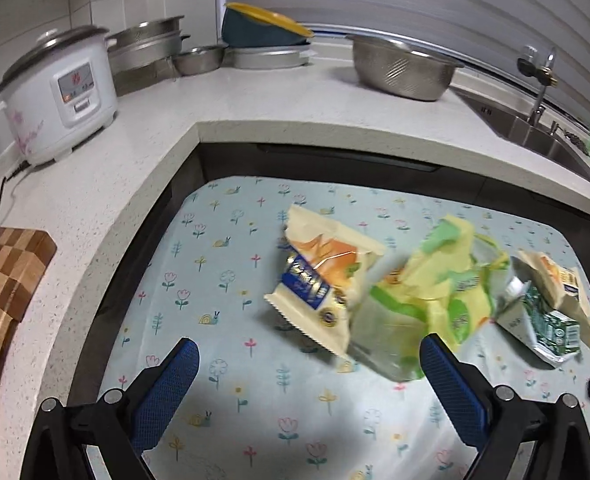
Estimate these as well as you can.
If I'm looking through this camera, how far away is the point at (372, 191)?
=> 370 millimeters.
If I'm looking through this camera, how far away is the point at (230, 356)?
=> 219 millimeters.
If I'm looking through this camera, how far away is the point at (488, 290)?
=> 232 millimeters.
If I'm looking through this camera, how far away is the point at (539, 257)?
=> 244 millimeters.
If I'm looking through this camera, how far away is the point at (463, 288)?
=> 173 millimeters.
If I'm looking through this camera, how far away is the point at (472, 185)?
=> 399 millimeters.
